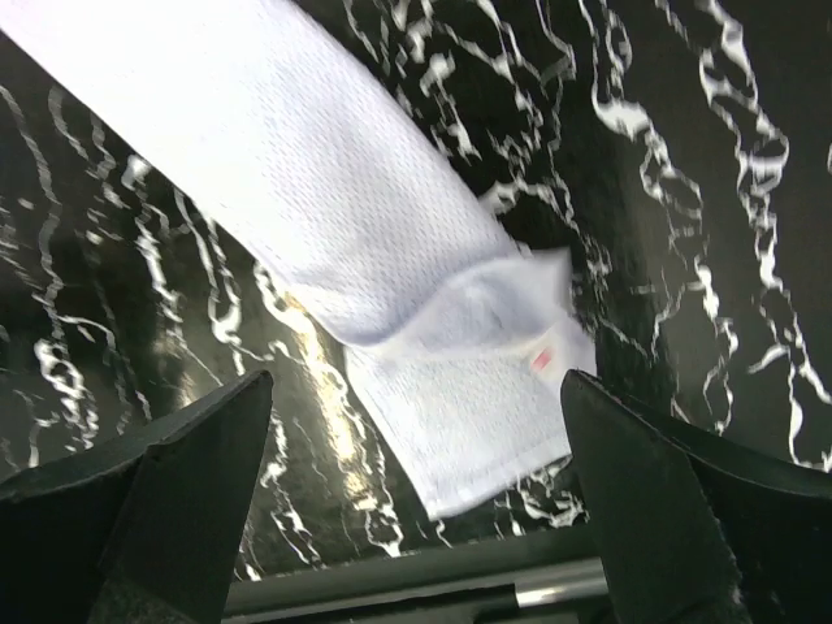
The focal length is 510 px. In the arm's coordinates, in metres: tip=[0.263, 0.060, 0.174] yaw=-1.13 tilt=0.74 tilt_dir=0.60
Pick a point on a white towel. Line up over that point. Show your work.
White towel: pixel (241, 100)
Where the gripper would land: (453, 318)
Gap right in the image ≈ -0.122 m
Gap up in the image ≈ 0.124 m
Image right, in the arm's axes = (cos(yaw), sin(yaw)) = (cos(-1.13), sin(-1.13)) = (0.427, -0.904)
Image up, in the arm's axes = (-sin(yaw), cos(yaw)) = (0.904, 0.427)
Move = gap right × image right + gap up × image up = -0.122 × (0.427, -0.904) + 0.124 × (0.904, 0.427) = (0.060, 0.163) m
Goal = tip + move = (0.263, 0.060) + (0.060, 0.163) = (0.323, 0.223) m
Length of the move = √(0.060² + 0.163²) = 0.174 m
Lined up before the move (within 0.02 m)? 0.174 ≥ 0.02, so no
